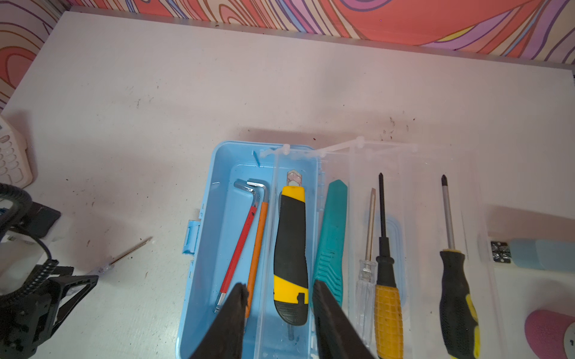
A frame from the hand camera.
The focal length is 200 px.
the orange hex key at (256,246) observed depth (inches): 12.3
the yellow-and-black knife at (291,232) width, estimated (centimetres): 3.6
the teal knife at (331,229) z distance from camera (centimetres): 23.7
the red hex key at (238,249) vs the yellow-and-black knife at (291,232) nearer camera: yellow-and-black knife
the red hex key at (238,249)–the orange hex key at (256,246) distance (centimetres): 2.9
